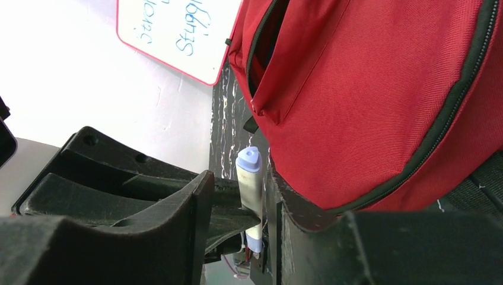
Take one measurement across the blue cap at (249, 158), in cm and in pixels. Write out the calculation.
True size ≈ 1.2 cm
Edge pixels: (238, 155), (261, 161)
Size in pixels = √((261 - 238)² + (161 - 155)²) = 24 px
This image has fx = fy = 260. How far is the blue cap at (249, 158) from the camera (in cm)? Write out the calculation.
Distance from the camera = focal length · true size / size in pixels = 260 · 1.2 / 24 = 13.0 cm
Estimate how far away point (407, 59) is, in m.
0.19
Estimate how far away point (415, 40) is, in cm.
18.1
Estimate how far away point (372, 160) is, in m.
0.20
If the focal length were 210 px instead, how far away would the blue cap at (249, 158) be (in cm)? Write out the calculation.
Distance from the camera = focal length · true size / size in pixels = 210 · 1.2 / 24 = 10.5 cm
